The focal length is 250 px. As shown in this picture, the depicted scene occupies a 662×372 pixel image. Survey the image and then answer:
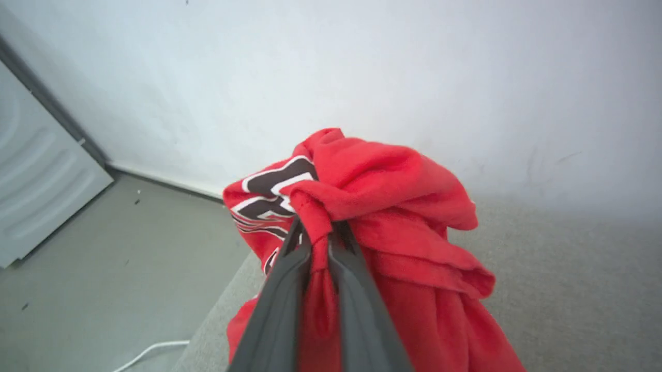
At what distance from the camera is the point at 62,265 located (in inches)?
33.47

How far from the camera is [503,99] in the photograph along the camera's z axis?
29.8 cm

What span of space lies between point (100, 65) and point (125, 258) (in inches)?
23.22

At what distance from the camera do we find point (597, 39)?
22.1 centimetres

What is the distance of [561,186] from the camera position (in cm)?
33.9

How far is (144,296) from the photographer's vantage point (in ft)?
2.299

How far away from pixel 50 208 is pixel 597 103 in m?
1.560

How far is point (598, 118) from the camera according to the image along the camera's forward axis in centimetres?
26.6

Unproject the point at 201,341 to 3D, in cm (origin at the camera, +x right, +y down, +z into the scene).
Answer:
(-12.4, 15.8, 24.4)

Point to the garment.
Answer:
(403, 206)

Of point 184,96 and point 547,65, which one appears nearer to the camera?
point 547,65

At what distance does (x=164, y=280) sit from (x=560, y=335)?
0.864 metres

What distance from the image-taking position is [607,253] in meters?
0.224

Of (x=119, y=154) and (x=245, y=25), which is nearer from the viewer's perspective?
(x=245, y=25)

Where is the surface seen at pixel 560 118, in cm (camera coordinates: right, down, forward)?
(26.7, -7.1, 28.3)

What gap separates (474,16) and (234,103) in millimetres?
429

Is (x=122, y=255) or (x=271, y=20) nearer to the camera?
(x=271, y=20)

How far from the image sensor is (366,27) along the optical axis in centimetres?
30.7
